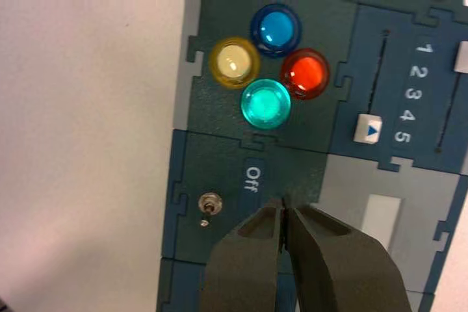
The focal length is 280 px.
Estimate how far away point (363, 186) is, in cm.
20.1
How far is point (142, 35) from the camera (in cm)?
26.0
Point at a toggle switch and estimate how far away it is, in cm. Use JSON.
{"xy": [209, 204], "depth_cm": 20.0}
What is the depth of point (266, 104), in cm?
18.0
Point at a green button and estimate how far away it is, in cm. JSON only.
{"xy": [265, 102], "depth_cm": 18.0}
